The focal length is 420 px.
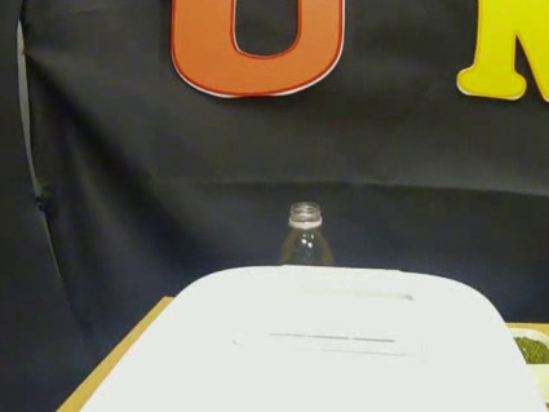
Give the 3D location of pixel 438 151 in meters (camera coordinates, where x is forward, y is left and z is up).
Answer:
(0.577, -0.239, 0.099)

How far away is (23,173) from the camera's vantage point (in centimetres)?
66.2

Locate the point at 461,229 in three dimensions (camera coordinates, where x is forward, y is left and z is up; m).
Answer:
(0.603, -0.293, -0.034)

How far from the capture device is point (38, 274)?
0.697 meters

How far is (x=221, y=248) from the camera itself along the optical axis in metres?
0.674

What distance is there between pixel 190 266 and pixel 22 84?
50.3 cm

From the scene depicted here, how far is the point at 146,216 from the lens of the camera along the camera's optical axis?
0.689 m

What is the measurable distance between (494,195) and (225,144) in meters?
0.424

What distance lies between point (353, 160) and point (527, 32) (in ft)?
1.197

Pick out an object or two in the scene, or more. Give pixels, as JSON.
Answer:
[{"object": "rice cooker", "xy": [313, 373]}]

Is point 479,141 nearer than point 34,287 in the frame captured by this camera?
Yes

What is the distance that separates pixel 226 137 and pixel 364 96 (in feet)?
0.709

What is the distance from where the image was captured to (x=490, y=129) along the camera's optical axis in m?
0.554

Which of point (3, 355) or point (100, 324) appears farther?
point (100, 324)

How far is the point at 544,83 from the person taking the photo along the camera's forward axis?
0.514 metres

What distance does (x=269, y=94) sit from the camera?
598 mm

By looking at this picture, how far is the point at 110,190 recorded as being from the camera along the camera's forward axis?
2.264 feet
